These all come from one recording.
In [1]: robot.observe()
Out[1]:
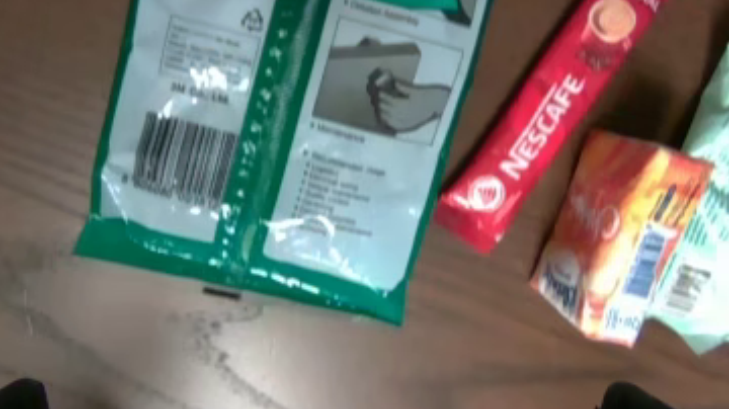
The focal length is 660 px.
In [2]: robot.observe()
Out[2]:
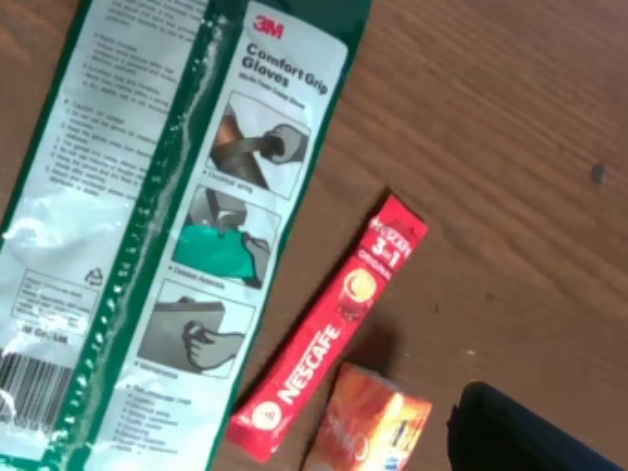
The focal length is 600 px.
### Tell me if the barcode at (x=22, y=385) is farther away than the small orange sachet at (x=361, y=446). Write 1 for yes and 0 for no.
0

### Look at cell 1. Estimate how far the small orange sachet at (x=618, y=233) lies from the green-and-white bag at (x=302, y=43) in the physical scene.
About 13.4 cm.

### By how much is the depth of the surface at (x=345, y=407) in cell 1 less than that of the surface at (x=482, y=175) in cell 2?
6.6 cm.

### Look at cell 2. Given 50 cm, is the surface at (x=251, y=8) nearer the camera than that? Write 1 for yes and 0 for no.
1

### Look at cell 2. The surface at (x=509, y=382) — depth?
About 39.5 cm.

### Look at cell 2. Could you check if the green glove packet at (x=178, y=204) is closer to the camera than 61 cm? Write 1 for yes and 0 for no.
1

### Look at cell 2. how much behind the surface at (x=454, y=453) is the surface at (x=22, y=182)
About 14.7 cm.

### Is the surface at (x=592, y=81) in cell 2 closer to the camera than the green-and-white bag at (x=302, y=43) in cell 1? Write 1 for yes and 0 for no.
0

